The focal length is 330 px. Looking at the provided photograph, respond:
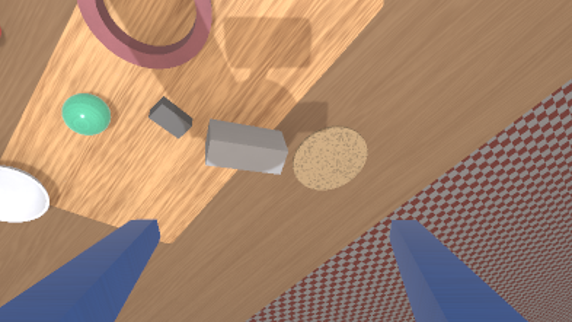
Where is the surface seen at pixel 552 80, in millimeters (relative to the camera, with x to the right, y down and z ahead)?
(359, -107, 438)

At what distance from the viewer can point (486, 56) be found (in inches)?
15.66

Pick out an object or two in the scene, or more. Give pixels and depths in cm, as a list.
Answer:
- ball (86, 114): 31.5 cm
- coaster (329, 158): 44.1 cm
- bowl (2, 193): 38.3 cm
- block (245, 147): 35.9 cm

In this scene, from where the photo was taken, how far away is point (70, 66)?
324 millimetres

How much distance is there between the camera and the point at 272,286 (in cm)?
60.0

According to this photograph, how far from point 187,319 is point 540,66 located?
690 millimetres

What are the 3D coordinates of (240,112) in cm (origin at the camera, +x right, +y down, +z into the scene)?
(-5.0, -5.3, 38.3)

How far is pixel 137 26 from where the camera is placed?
0.315 m

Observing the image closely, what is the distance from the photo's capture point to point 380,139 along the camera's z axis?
44.3 centimetres

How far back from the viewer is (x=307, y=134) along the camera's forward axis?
41.8 centimetres

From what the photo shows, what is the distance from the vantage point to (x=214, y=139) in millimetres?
348

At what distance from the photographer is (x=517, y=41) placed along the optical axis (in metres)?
0.394
